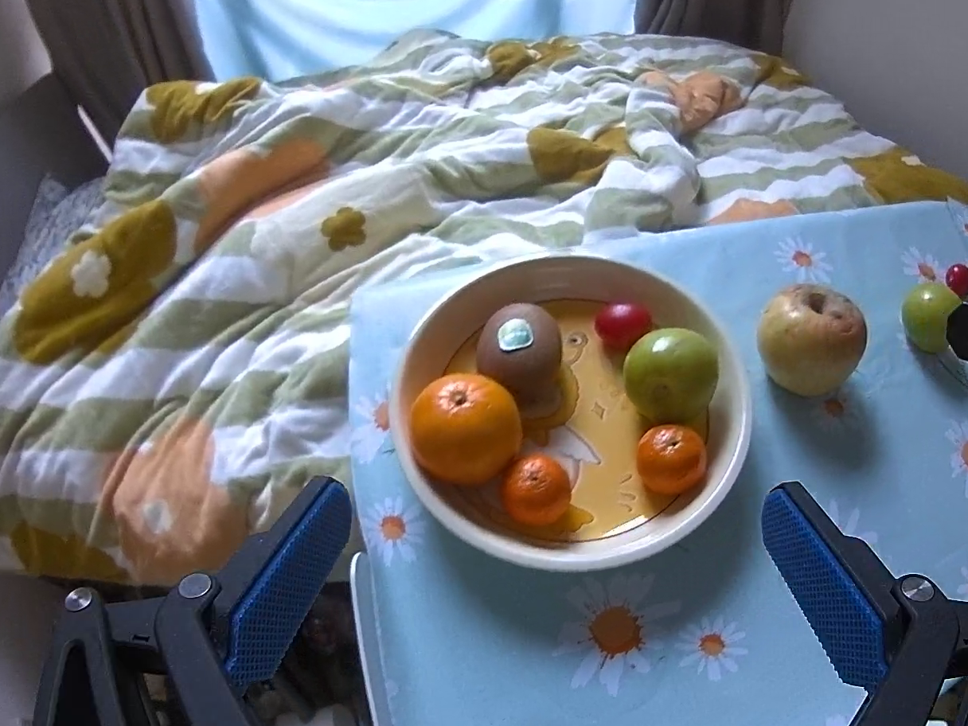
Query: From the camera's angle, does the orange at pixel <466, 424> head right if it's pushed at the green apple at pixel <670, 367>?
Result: Yes.
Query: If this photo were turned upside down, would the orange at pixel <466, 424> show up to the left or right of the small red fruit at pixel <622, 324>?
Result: Right.
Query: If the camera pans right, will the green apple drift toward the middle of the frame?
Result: Yes.
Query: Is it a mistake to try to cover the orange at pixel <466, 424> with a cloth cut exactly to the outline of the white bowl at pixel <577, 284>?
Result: No.
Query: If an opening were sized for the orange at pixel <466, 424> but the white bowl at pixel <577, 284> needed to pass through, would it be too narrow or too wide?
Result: Too narrow.
